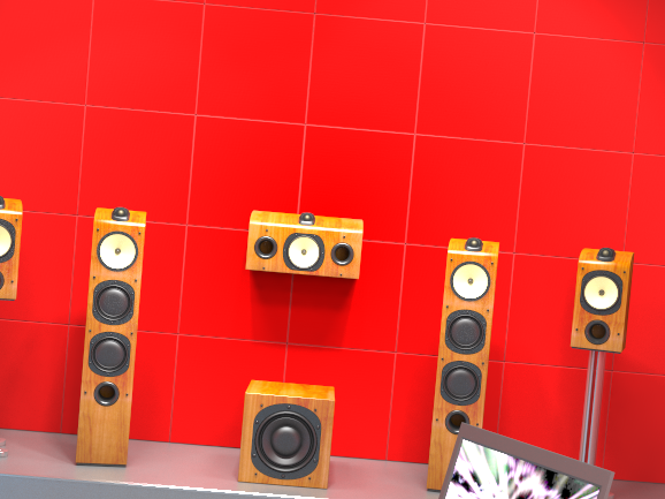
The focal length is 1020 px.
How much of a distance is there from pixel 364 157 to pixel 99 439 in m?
1.70

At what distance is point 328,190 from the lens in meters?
4.65

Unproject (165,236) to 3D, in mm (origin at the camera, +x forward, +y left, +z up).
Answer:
(4649, 762, 57)

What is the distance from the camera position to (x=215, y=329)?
4655 millimetres

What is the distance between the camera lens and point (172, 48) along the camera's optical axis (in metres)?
4.63

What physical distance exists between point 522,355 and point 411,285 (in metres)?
0.61

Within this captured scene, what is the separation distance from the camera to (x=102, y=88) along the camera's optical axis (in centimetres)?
463

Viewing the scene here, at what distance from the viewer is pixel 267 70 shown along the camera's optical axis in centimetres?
464

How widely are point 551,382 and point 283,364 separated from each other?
4.05ft

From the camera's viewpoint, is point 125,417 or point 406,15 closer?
point 125,417

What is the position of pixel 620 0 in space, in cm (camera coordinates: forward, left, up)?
(465, -131, 112)

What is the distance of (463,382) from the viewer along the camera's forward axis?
4.13 meters

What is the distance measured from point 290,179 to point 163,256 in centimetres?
67

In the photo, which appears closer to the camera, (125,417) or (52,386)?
(125,417)

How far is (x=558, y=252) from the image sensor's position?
466cm

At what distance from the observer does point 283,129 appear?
4643 mm

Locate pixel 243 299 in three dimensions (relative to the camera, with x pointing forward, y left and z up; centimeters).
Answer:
(466, 41, -23)

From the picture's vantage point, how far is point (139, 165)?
4.64 m

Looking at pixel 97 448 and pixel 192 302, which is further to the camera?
pixel 192 302

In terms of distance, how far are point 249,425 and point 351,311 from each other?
2.78 feet

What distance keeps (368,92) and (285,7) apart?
1.75 ft
